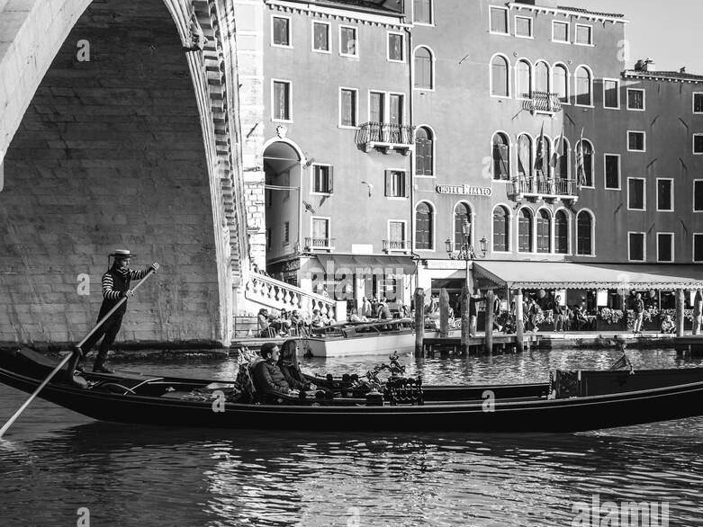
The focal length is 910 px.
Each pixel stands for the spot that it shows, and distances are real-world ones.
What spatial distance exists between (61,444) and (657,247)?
2545cm

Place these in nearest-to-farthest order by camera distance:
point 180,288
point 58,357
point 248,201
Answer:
point 58,357 < point 180,288 < point 248,201

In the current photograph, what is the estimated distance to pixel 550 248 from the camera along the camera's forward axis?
29.0 metres

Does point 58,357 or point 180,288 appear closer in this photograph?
point 58,357

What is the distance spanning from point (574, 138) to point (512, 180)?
2894mm

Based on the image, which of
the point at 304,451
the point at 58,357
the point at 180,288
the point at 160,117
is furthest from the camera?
the point at 180,288

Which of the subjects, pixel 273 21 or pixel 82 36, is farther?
pixel 273 21

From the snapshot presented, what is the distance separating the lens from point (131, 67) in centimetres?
1140

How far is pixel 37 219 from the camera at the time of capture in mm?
15114

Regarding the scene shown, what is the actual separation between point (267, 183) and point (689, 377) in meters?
21.8

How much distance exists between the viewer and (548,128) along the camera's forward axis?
2936 cm

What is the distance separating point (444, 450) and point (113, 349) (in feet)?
37.8

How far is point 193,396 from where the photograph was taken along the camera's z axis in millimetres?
9292

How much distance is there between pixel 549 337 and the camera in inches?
882

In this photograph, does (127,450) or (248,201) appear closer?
(127,450)

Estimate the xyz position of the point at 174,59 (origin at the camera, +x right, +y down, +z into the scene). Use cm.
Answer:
(-214, -245, 1117)

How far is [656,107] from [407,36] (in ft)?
29.6

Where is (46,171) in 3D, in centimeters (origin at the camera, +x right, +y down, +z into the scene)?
(-463, -139, 1391)

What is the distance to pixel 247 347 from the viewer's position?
59.8ft

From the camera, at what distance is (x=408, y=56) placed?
27.9m

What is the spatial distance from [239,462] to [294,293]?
14.3 meters

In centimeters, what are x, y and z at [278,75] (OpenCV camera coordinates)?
(-207, -530, 2621)

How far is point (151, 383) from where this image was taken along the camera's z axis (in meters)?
9.24
